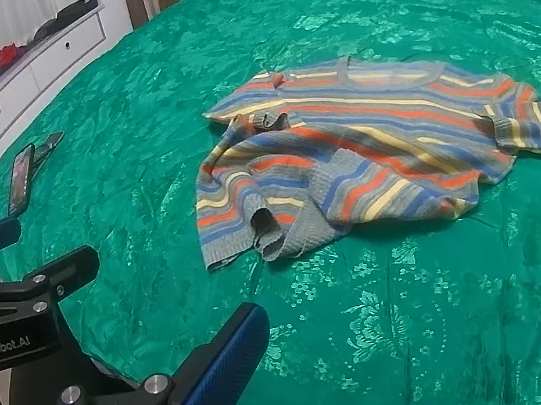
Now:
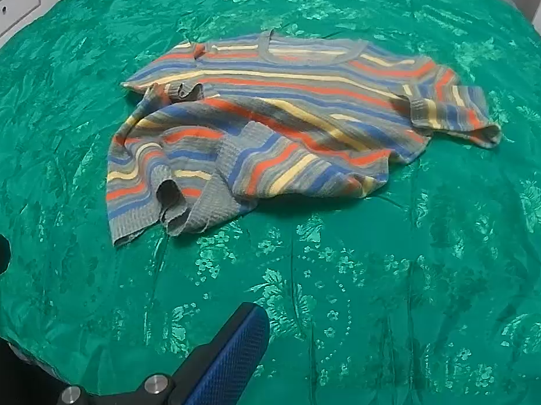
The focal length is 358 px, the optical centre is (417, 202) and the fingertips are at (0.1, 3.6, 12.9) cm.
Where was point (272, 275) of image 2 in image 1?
[368, 297]
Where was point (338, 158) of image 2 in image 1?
[429, 181]
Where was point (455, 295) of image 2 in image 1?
out of view
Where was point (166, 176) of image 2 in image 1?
[260, 204]
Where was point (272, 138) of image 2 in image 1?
[363, 164]
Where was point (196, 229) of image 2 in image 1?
[292, 254]
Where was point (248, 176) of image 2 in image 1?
[342, 202]
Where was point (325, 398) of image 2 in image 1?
out of view
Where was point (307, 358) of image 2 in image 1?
[402, 375]
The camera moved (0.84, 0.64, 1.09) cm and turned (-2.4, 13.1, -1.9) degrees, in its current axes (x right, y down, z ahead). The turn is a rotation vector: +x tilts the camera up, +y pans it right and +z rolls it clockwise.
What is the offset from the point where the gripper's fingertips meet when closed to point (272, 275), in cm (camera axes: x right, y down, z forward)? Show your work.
Match in image 1: (368, 297)
Lens distortion: too large to triangulate
Depth by eye ≈ 27.2 cm
Right of the camera ≈ -11.9 cm
Down from the camera ≈ 6.0 cm
Offset = (right, down, depth) − fingertips = (-11.9, 6.0, 27.2) − (0.1, 3.6, 12.9) = (-12.0, 2.4, 14.3) cm
Between the fingers? no
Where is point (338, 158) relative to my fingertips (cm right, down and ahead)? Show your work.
Match in image 1: (429, 181)
Lens distortion: small
Corrected for the turn = (429, 181) rotated by (2.4, -13.1, 1.9) degrees = (347, 164)
Disparity in x = 347 − 338 = 9 px, too small to triangulate
Depth by eye ≈ 35.4 cm
Right of the camera ≈ -8.0 cm
Down from the camera ≈ -4.5 cm
Offset = (right, down, depth) − fingertips = (-8.0, -4.5, 35.4) − (0.1, 3.6, 12.9) = (-8.1, -8.1, 22.5) cm
Between the fingers? no
